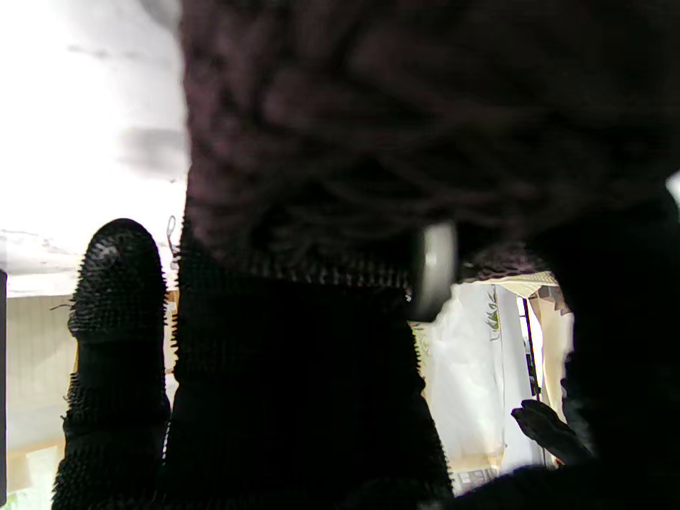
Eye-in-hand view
the depth at the surface at [104, 405] (centimetres)? Tell me briefly.

The camera is 9 cm from the surface at [104, 405].

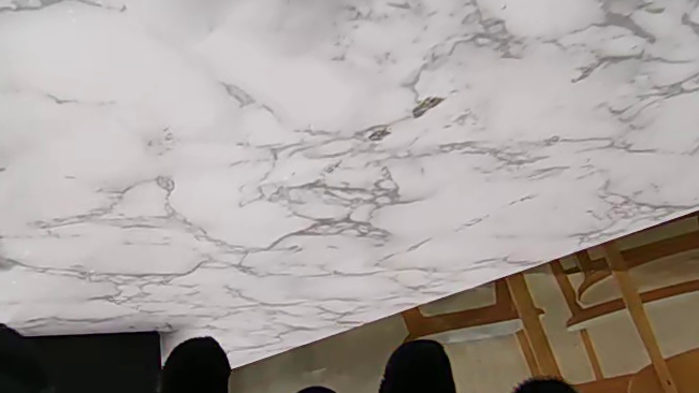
the depth at the surface at [680, 34] (centimetres)? Tell me briefly.

The camera is 25 cm from the surface at [680, 34].

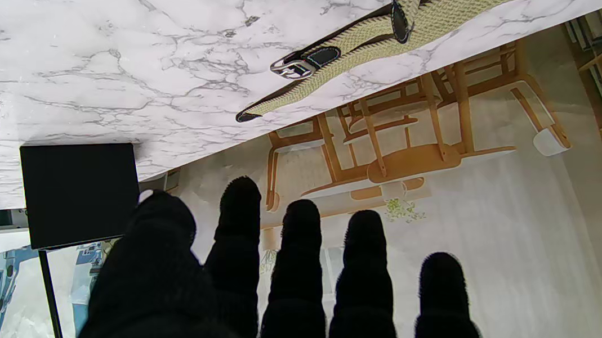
the depth at the dark buckle at pixel [303, 63] (centimetres)? Tell me briefly.

The camera is 34 cm from the dark buckle at pixel [303, 63].

